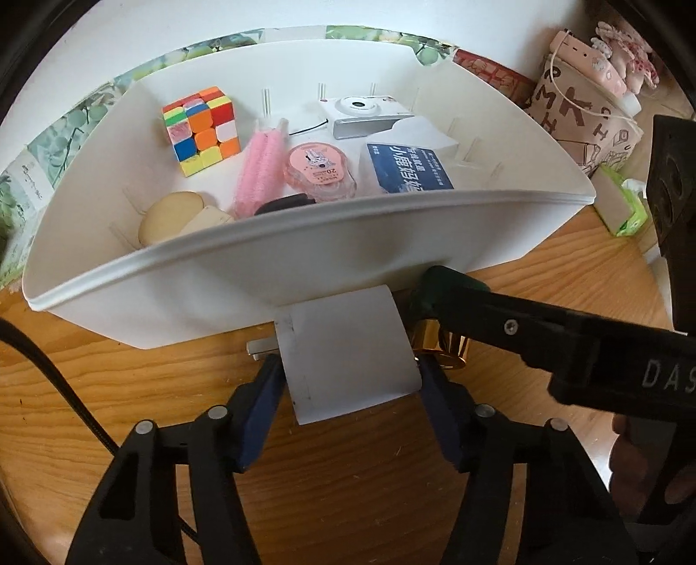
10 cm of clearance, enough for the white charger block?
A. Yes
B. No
A. Yes
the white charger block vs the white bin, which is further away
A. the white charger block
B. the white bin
A. the white charger block
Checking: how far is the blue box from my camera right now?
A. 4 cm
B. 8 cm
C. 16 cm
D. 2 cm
C. 16 cm
